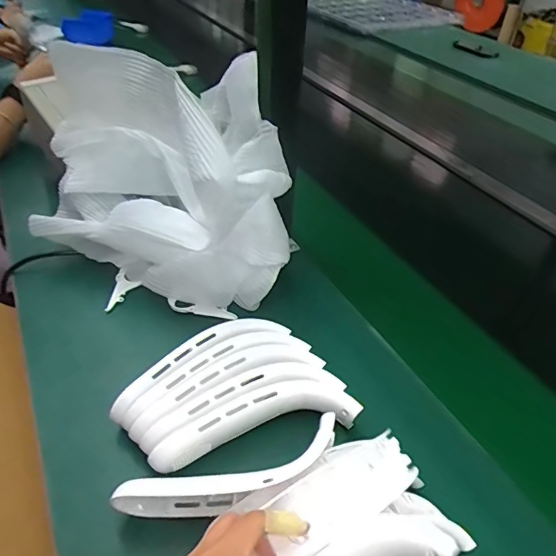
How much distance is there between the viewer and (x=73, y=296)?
2.067 feet

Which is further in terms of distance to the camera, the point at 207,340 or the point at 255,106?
the point at 255,106

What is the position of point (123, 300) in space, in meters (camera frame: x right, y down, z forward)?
(-0.202, 0.029, 0.611)

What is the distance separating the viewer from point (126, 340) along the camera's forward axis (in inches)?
22.78

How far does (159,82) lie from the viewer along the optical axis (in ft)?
2.09

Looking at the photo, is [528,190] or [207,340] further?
[528,190]

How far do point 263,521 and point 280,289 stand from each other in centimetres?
31.2

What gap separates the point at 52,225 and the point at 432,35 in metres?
1.48

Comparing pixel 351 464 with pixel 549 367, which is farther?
pixel 549 367

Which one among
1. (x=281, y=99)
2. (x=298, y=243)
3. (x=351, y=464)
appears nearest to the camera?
(x=351, y=464)

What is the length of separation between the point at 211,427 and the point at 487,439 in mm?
292

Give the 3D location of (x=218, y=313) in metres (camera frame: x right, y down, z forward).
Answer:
(-0.076, 0.045, 0.597)

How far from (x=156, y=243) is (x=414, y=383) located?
34.5 cm

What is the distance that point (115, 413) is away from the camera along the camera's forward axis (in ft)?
1.47

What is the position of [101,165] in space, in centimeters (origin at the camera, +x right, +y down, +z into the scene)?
(-24.2, -15.4, 64.1)

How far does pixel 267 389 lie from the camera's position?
1.497 feet

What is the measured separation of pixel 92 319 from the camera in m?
0.61

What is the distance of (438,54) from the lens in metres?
1.63

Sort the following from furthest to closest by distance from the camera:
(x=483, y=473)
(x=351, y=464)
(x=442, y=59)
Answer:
1. (x=442, y=59)
2. (x=483, y=473)
3. (x=351, y=464)

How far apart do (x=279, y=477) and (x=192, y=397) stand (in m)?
0.12

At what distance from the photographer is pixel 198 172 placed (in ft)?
1.58

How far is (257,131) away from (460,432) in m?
0.42

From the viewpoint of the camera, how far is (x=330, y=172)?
781 mm
